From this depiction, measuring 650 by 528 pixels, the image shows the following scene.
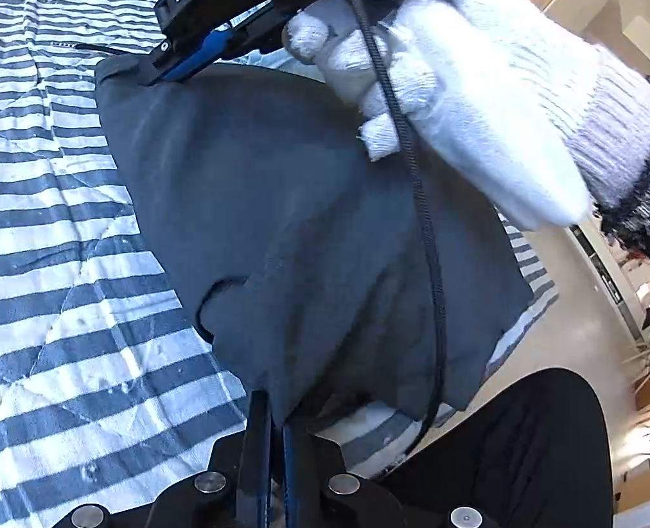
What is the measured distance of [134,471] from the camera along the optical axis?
15.2 centimetres

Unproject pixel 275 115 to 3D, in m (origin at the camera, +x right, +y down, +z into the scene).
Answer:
(-0.025, -0.083, 0.208)

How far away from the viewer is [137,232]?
23.2cm

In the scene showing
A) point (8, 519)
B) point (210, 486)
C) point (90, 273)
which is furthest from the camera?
point (90, 273)

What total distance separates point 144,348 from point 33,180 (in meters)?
0.141

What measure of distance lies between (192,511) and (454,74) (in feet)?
0.587

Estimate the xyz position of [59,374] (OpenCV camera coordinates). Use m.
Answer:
(-0.129, 0.053, 0.157)

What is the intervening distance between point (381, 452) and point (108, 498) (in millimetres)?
147

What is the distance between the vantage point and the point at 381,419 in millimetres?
219

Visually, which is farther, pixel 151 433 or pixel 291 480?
pixel 151 433

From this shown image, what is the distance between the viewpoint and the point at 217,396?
0.202 m

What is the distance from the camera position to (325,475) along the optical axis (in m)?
0.082

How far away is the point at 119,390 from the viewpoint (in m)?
0.172

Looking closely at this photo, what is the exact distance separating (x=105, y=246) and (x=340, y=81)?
16.4 centimetres

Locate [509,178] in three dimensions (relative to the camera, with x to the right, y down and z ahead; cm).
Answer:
(8.3, -3.9, 16.2)

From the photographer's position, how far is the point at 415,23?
0.154 m

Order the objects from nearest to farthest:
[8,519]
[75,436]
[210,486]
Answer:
[210,486], [8,519], [75,436]

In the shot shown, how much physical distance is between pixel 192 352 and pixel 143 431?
5.5 cm

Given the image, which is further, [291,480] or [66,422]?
[66,422]

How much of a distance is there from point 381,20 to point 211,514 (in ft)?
0.645

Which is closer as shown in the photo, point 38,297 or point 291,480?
point 291,480

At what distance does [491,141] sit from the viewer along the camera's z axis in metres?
0.158

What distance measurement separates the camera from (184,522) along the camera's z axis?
59 millimetres
